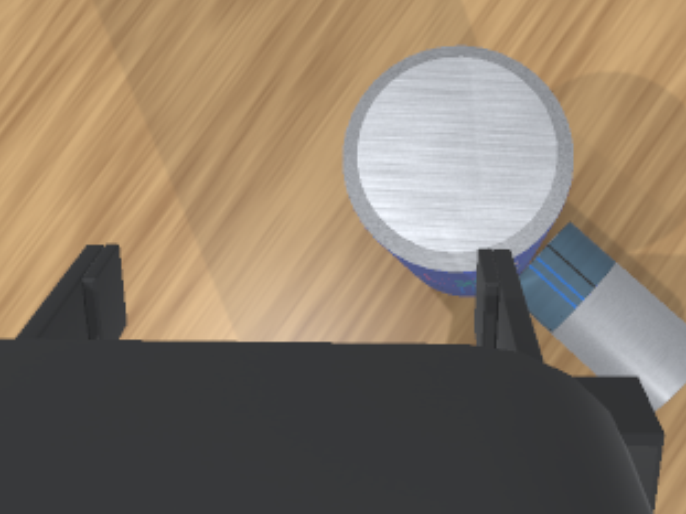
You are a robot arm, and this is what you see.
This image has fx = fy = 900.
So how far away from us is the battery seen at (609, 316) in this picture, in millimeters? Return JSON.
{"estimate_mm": 290}

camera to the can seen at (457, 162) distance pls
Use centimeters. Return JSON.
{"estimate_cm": 20}

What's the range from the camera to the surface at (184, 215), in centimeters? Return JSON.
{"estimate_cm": 35}

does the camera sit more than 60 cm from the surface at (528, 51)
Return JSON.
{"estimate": false}

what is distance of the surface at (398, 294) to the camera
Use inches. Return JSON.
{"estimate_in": 13}

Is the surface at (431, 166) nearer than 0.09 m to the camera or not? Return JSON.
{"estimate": false}

